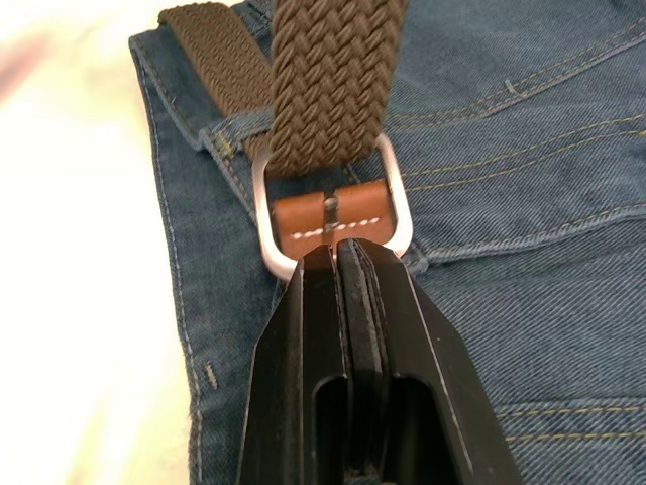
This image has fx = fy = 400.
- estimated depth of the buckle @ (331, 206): 109mm.
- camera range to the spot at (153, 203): 159mm.
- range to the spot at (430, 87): 182mm.
